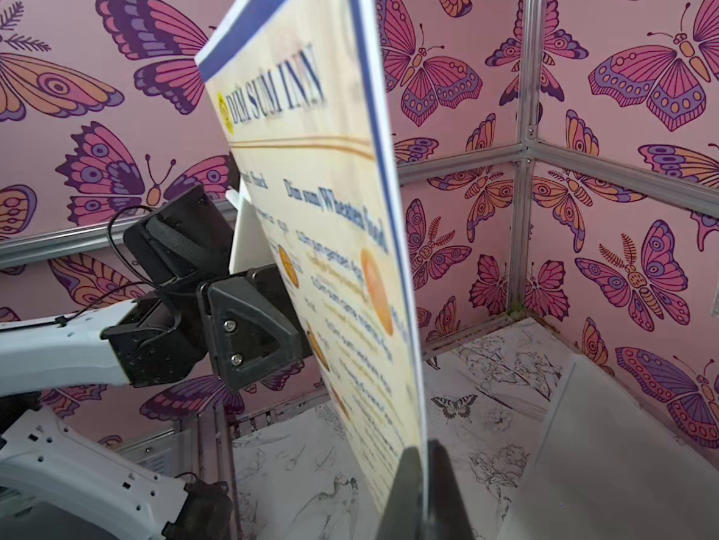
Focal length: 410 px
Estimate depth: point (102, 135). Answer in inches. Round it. Around 26 inches.
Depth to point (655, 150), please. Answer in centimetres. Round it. Roughly 62 centimetres from the viewpoint.
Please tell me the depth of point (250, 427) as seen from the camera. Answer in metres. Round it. Looks like 0.87 metres.
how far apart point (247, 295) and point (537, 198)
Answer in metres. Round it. Estimated: 0.83 metres.
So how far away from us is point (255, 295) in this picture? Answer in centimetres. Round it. Approximately 27 centimetres.
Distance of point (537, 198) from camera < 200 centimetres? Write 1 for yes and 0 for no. 1
